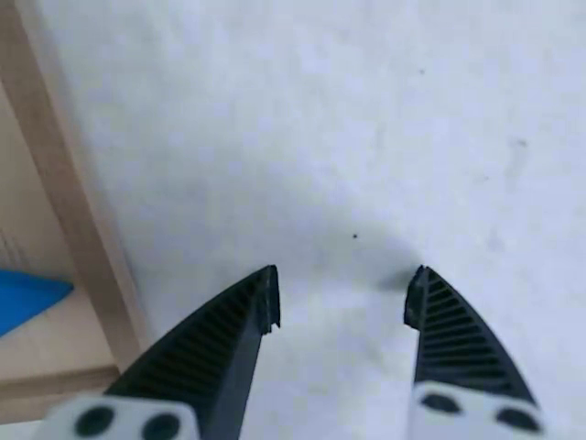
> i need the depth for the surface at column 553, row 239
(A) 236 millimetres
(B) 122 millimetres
(B) 122 millimetres
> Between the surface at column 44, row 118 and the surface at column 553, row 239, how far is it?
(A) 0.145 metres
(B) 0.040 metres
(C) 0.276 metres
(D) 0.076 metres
(A) 0.145 metres
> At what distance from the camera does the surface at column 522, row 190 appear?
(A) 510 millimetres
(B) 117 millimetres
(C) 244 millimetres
(B) 117 millimetres
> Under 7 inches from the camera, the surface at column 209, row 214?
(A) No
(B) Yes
(B) Yes
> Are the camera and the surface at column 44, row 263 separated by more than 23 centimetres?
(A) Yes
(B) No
(B) No
